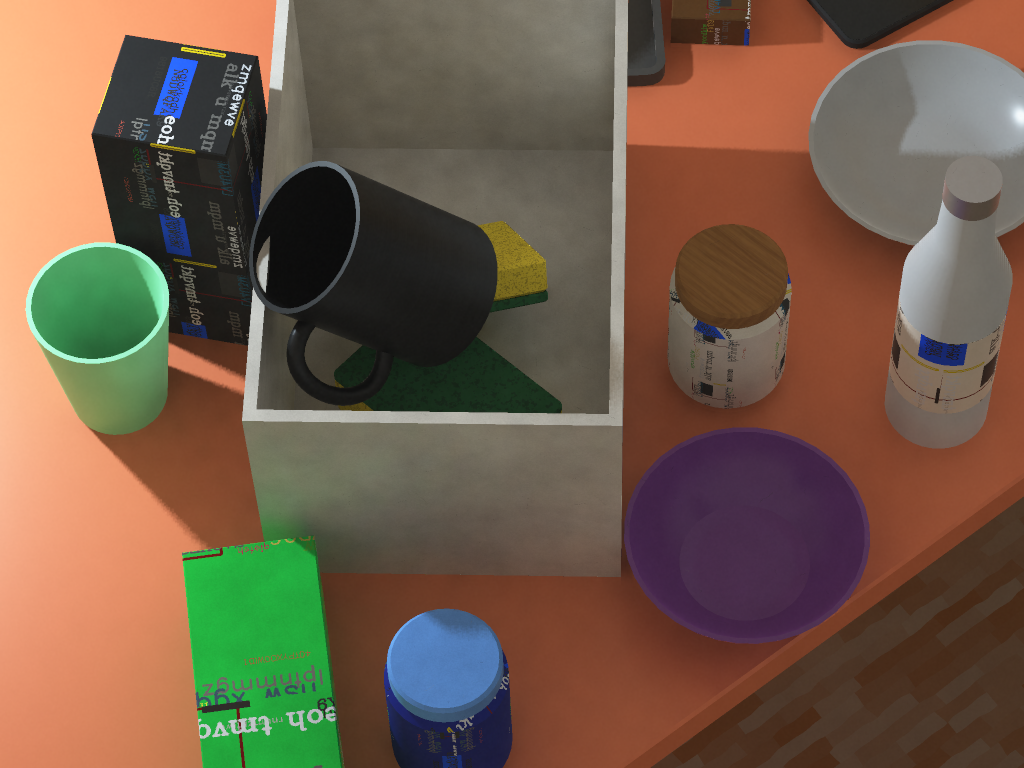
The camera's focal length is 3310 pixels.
Question: Distance, the bowl located at (747, 535) to the box located at (187, 174) (metres)?
Answer: 0.38

Question: How far is the box located at (187, 174) from where the picture was taken (metres)?
Answer: 1.82

Question: How far away does the bowl located at (747, 535) sit from the point where this was shot (metres)?
Answer: 1.88

Question: what is distance between the bottle located at (951, 314) and point (591, 448)
Give it in metres.
Answer: 0.21

Question: Compute the depth of point (719, 43) in camera coordinates. Give it in metres.
Answer: 2.07

Question: How far does the bottle located at (951, 314) lie from the point of view of this shot (metres)?
Answer: 1.79

